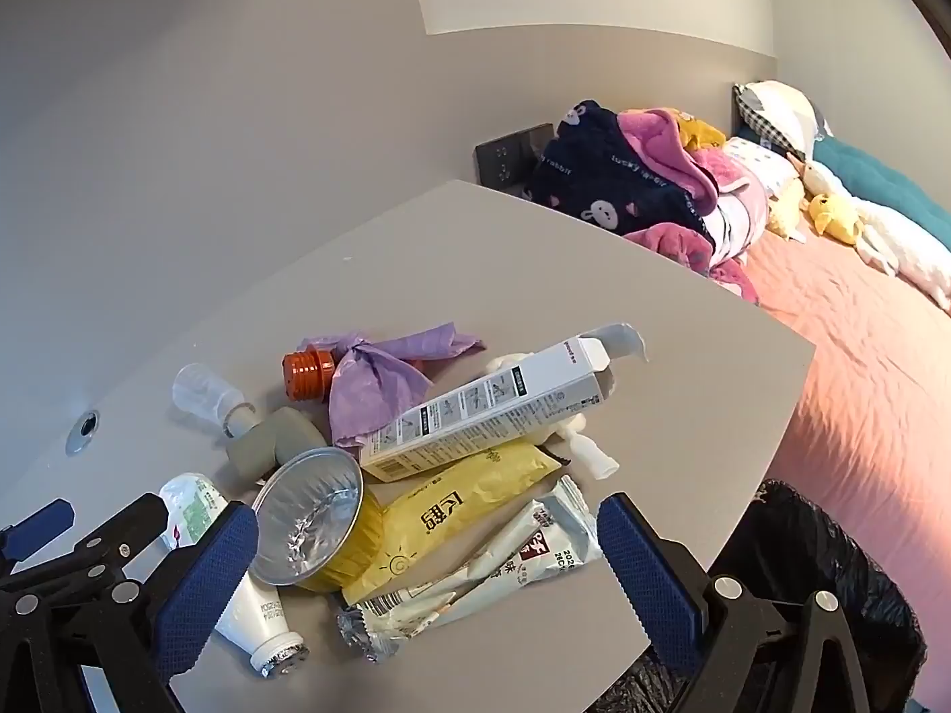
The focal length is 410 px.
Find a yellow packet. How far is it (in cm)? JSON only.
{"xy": [473, 487], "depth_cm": 21.6}
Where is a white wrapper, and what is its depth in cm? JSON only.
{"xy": [551, 536], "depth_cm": 19.6}
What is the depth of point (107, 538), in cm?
11.4
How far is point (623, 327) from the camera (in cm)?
19.2
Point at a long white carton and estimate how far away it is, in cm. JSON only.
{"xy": [555, 384], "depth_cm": 19.7}
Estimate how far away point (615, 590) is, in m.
0.185
